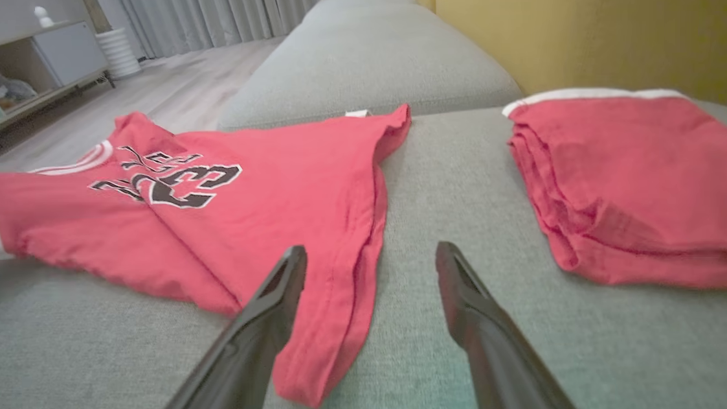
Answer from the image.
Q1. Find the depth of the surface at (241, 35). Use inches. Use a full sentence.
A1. The distance between the lens and the surface at (241, 35) is 131.0 in.

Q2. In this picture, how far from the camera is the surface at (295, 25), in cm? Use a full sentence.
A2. Along the camera's viewing axis, the surface at (295, 25) is 329.4 cm out.

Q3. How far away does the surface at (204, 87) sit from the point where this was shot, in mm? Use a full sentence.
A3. In this image, the depth of the surface at (204, 87) is roughly 2143 mm.

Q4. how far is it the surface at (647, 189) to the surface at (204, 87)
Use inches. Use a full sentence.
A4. The 3D distance between the surface at (647, 189) and the surface at (204, 87) comes to 95.5 in.

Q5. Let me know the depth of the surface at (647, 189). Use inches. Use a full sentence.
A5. In camera coordinates, the surface at (647, 189) has a depth of 6.6 in.

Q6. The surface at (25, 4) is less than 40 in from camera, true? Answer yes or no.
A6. no

